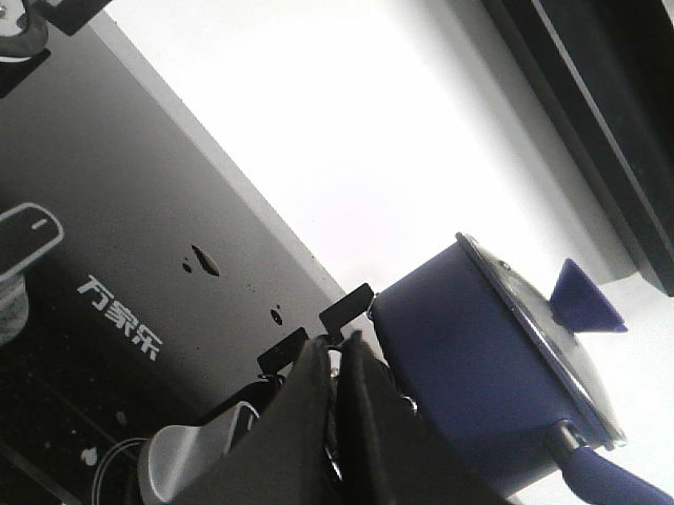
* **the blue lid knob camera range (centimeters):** 34.5
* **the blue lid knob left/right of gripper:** right
